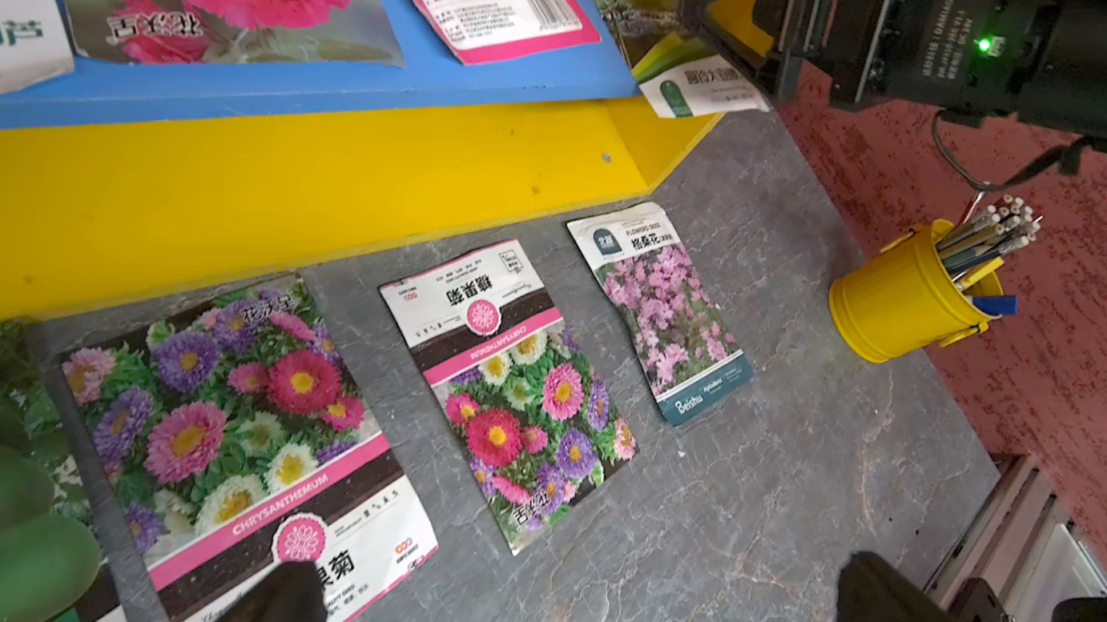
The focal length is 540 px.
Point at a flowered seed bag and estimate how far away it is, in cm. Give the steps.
Location: (693, 359)
Edge pixels: (617, 212), (714, 404)
Apparent size = √((714 - 617)² + (404 - 212)²) = 215 px
True size ≈ 16.8 cm
Distance = focal length · true size / apparent size = 540 · 16.8 / 215 = 42.2 cm
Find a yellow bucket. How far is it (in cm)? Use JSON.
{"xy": [901, 309], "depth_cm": 50.3}
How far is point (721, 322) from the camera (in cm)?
47.6
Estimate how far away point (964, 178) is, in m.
0.599
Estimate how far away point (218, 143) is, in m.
0.325
